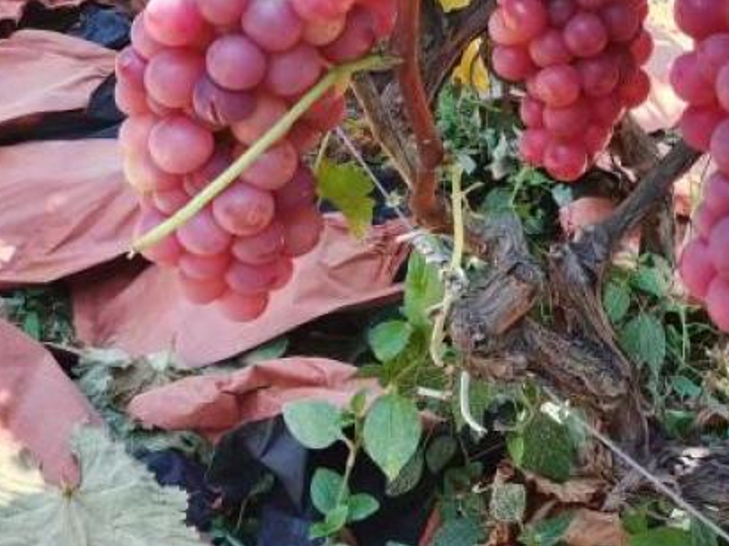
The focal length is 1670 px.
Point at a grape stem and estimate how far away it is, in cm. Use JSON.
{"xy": [250, 153], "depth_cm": 61.0}
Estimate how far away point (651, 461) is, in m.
0.908
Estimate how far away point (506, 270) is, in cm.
82.3
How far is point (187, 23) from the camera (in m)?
0.619
